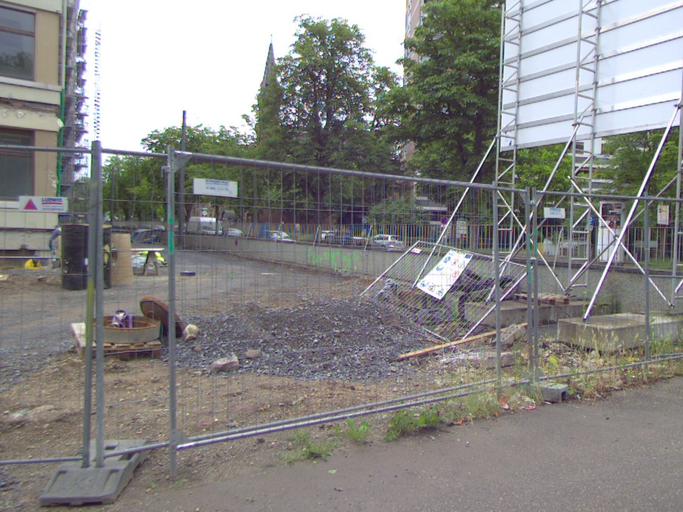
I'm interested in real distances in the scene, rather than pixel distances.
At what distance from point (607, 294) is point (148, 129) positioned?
5452cm

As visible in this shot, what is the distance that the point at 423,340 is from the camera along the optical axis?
782cm

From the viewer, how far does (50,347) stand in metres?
6.94

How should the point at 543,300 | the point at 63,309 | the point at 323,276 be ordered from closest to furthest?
1. the point at 543,300
2. the point at 63,309
3. the point at 323,276

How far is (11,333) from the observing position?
7781mm

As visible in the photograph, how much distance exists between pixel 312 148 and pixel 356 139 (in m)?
3.44

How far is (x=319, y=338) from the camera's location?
6.86 metres

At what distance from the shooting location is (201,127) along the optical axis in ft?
186

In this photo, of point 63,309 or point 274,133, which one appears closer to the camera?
point 63,309

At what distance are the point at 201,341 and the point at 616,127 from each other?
26.8ft

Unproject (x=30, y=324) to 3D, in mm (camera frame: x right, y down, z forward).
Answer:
(-4738, 995, 8635)

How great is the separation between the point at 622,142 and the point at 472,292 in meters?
26.3

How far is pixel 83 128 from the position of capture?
221 feet

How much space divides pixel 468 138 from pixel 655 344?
46.3ft

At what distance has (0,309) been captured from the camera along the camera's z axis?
9770 millimetres

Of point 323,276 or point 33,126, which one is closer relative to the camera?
point 323,276

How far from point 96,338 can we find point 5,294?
7.07 m

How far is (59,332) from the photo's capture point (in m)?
7.77

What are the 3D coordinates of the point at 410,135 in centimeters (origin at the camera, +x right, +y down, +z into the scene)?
(269, -444, 2059)

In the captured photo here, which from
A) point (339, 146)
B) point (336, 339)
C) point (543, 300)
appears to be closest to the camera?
point (336, 339)

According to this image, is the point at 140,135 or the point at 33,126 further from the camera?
the point at 140,135

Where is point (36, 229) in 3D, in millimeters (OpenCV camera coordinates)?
(-11212, -946, 20767)

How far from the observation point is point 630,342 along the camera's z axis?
7118 millimetres
